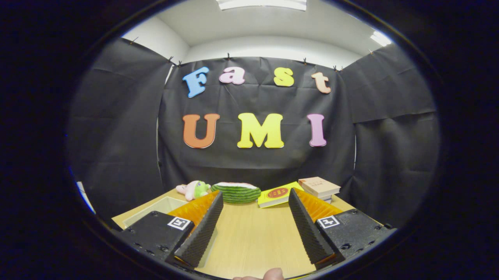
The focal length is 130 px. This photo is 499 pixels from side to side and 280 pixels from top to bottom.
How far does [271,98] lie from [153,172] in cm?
125.9

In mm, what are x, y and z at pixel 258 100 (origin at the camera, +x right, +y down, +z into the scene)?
(42, -360, 916)

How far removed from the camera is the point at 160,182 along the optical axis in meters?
0.879

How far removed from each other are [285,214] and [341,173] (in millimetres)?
659

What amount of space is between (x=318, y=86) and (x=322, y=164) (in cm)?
72.7

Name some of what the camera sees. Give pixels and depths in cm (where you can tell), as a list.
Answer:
- wooden table (249, 237)
- watermelon-slice cushion (235, 192): 62.6 cm
- translucent white storage box (156, 208)
- yellow book (277, 193): 61.9 cm

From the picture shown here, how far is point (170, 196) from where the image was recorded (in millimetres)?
574

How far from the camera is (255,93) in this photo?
918mm

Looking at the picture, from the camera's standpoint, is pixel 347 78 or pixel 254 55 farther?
pixel 254 55

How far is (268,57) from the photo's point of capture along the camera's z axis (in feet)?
3.004

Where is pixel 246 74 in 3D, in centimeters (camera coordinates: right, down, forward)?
(-5.6, -66.4, 93.1)

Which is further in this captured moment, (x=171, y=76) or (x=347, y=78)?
(x=171, y=76)

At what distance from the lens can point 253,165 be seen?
89.1 cm

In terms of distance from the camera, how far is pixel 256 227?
15.12 inches

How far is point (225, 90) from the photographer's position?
935 millimetres

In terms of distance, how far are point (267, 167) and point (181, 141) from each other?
73.0 cm

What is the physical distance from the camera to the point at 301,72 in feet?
2.889
